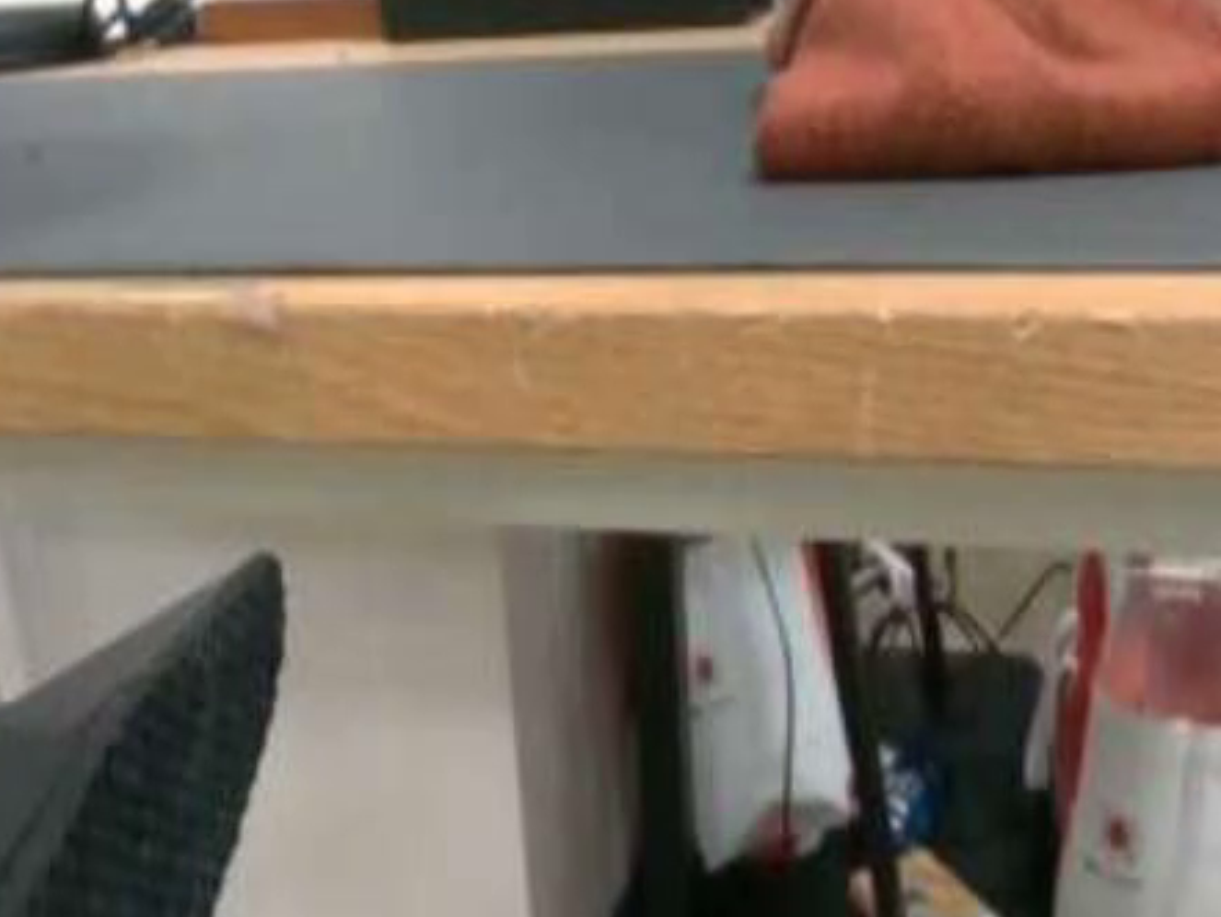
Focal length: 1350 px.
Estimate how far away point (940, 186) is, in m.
0.321
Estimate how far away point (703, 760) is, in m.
1.218
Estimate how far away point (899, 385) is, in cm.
24.3
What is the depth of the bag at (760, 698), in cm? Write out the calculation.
Actual size ≈ 13.9 cm
Edges: (688, 704), (837, 693)
Apparent size = √((837 − 688)² + (704 − 693)²) = 149 px
Depth = focal length × actual size / apparent size = 1350 × 13.9 / 149 = 125.9 cm
